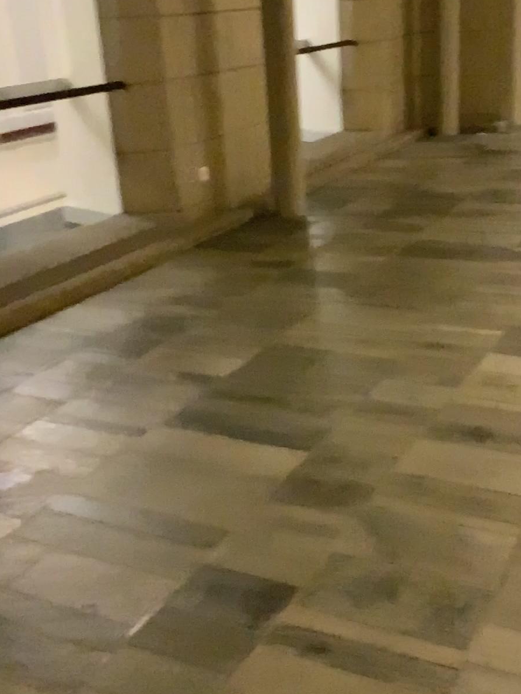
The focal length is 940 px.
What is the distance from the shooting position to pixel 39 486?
2.97 metres

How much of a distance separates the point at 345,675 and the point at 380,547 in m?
0.51

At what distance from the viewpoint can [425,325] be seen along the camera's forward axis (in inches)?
162

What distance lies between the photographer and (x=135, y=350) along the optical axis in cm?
405

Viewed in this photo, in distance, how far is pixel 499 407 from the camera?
3.29 m

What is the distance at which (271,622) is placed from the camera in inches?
89.8

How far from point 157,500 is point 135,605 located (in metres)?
0.51

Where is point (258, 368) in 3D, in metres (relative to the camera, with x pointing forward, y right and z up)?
(3.77, -0.01, -0.09)

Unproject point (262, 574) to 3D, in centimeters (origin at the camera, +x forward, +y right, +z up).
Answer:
(247, 1, -60)

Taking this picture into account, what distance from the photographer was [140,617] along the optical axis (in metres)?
2.33

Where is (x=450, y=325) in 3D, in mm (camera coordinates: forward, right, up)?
(4091, 841, 98)

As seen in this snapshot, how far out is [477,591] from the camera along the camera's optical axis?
91.4 inches

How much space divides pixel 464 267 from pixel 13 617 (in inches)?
125

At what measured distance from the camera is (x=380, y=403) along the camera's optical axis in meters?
3.39

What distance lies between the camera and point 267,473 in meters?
2.97
